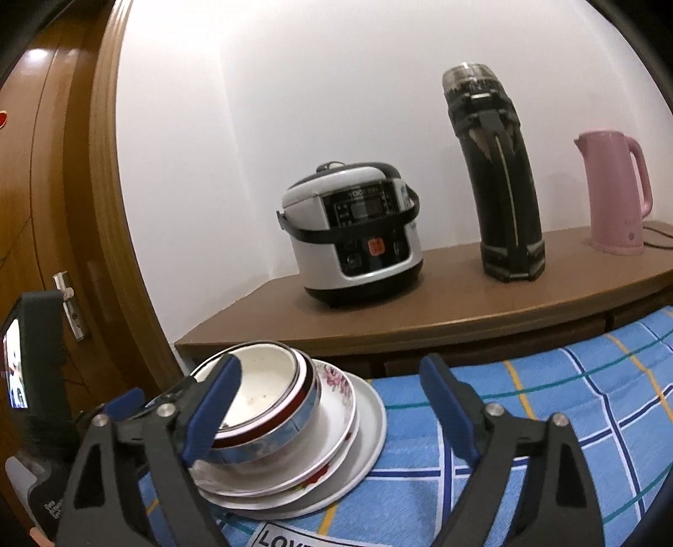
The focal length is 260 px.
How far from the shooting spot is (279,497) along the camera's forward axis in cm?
12.5

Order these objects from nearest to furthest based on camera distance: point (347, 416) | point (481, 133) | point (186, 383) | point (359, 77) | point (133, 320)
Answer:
point (186, 383), point (347, 416), point (481, 133), point (133, 320), point (359, 77)

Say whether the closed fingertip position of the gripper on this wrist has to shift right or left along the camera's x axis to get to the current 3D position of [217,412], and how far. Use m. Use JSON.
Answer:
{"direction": "left", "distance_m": 0.044}

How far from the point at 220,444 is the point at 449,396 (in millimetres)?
128

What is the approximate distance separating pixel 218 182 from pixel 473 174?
58.4cm

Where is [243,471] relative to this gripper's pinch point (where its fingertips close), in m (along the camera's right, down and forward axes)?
(-0.060, 0.091, 0.010)

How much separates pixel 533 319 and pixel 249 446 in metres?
0.302

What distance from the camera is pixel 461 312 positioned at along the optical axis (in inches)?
10.65

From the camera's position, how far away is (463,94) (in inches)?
9.53

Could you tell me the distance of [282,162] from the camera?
2.143 ft

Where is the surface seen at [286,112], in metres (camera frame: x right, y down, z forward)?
(-0.119, -0.495, 0.599)

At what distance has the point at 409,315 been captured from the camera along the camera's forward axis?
30.3 cm

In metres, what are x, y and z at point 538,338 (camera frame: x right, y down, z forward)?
(0.249, 0.059, 0.227)

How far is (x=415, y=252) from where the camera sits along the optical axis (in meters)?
0.367

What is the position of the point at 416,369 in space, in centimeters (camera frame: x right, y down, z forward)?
(10.5, 9.7, 28.5)

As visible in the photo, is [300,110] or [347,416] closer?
[347,416]

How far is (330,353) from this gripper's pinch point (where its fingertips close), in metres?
0.189

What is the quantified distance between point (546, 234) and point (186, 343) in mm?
835

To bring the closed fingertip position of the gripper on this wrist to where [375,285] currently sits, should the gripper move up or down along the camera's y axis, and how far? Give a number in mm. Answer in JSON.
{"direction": "up", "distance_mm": 40}

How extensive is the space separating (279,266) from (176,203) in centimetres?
36.5

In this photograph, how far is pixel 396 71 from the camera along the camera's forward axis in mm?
478

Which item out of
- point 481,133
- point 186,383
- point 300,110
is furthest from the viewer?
point 300,110

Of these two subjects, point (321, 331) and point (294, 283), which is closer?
point (321, 331)

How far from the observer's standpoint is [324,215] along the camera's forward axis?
13.05 inches

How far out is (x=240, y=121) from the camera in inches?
25.21

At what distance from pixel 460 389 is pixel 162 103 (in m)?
0.719
